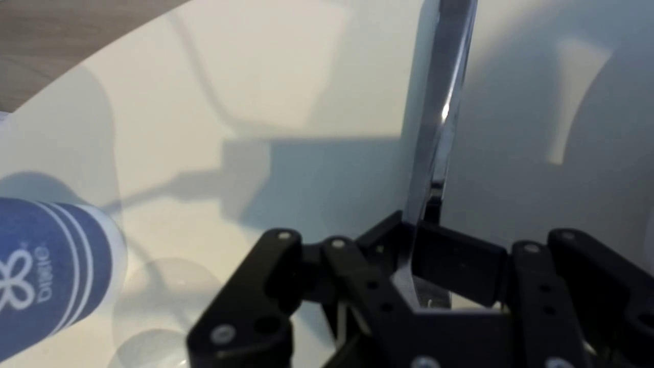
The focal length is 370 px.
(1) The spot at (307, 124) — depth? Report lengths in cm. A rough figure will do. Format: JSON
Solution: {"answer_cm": 19}
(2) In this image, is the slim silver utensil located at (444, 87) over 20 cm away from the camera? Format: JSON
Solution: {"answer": false}
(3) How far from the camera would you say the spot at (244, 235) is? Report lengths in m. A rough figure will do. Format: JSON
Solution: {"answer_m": 0.19}
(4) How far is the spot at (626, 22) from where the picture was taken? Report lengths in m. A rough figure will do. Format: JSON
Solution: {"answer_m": 0.16}
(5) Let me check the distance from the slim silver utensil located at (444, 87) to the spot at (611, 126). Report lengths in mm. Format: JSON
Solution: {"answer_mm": 75}
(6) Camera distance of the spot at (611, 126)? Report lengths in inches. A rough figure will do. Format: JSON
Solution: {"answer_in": 6}
